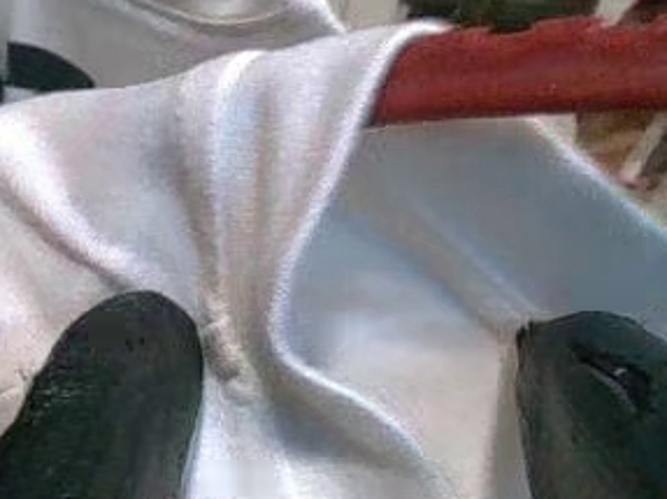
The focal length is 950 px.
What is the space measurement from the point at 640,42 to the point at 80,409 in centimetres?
6.4

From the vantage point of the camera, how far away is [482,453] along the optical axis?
107 millimetres

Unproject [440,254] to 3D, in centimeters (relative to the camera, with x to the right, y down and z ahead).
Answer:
(1.3, 0.1, 11.5)

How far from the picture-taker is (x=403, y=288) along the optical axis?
11.5 cm

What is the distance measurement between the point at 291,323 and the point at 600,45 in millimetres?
45

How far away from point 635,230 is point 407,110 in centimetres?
3.5

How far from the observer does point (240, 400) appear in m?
0.104

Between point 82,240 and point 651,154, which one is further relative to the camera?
point 651,154

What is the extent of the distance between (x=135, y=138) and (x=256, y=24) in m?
0.320

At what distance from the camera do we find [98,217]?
113 millimetres

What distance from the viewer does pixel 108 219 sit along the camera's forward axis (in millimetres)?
112

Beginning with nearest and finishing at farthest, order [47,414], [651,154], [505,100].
[47,414], [505,100], [651,154]

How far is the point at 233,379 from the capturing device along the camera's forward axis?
10.4cm

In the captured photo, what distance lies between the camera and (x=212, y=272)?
105 millimetres

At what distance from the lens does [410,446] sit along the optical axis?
4.02 inches

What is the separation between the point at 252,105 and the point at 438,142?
0.072ft

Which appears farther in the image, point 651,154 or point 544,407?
point 651,154

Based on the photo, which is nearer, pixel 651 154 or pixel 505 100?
pixel 505 100

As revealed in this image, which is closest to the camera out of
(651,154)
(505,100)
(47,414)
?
(47,414)

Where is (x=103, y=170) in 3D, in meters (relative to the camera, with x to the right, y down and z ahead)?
(-0.028, -0.010, 0.115)

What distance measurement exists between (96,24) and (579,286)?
42.3 centimetres

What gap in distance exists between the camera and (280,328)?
0.336 feet

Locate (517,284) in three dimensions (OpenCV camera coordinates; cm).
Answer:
(2.2, 0.4, 11.5)
